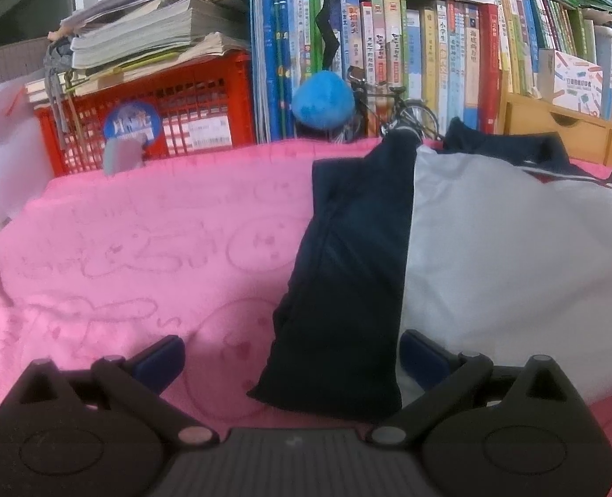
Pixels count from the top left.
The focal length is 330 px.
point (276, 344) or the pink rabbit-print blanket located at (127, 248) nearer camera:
point (276, 344)
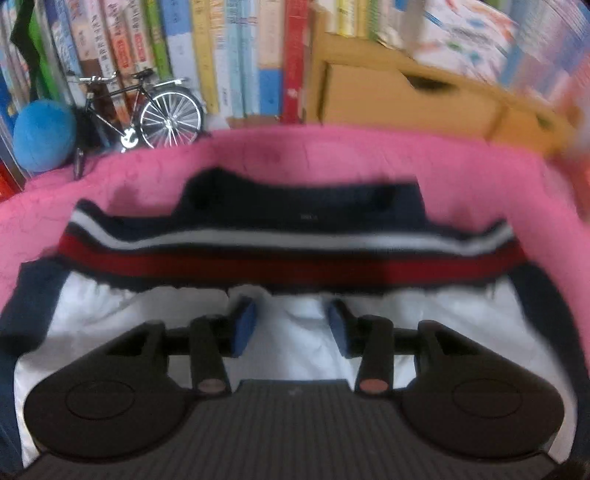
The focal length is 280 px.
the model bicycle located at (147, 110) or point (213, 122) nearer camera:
the model bicycle located at (147, 110)
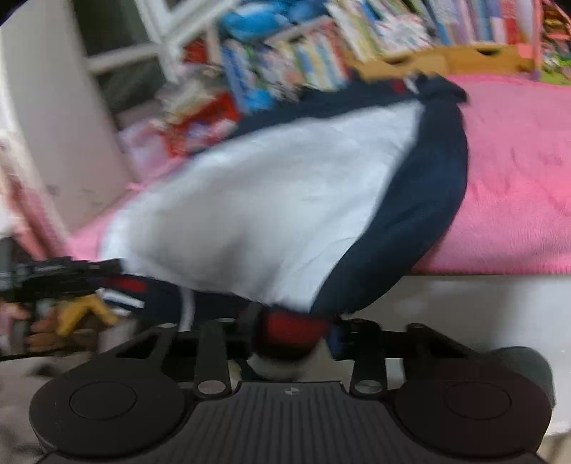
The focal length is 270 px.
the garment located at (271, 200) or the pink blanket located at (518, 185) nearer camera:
the pink blanket
